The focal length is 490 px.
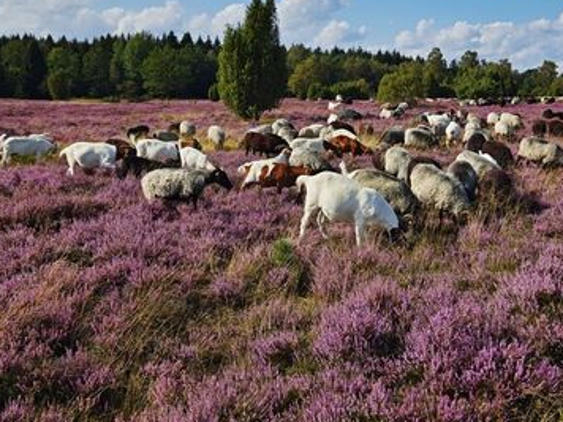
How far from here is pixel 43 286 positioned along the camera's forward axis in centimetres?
587

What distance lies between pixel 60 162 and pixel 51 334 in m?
12.5

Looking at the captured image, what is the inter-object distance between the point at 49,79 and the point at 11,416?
85.0 m

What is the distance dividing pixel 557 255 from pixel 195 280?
196 inches

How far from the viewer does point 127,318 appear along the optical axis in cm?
546

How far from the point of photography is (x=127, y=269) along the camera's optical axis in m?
6.86

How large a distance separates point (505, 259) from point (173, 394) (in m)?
5.07

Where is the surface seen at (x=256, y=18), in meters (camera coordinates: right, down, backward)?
(-1.75, -13.80, -33.78)

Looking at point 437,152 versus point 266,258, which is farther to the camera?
point 437,152

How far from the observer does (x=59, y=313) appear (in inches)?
210

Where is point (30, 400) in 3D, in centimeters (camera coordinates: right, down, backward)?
(-197, 147, -405)

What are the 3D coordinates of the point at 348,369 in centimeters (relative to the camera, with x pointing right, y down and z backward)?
(58, 134, -441)

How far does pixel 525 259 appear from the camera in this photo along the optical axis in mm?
7117

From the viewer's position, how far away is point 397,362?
4469 millimetres

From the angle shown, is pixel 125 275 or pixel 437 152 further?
pixel 437 152

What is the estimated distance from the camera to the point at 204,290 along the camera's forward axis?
20.8ft

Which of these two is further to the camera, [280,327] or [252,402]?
[280,327]

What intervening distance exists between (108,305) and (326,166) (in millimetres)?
8815

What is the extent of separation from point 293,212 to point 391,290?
4.59 m

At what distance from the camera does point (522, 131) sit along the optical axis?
89.9 feet

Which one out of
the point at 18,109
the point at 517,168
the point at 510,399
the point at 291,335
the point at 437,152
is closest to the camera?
the point at 510,399

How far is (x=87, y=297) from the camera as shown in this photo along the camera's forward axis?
19.3ft

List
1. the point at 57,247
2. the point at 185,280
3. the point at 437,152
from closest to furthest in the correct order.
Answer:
the point at 185,280 → the point at 57,247 → the point at 437,152
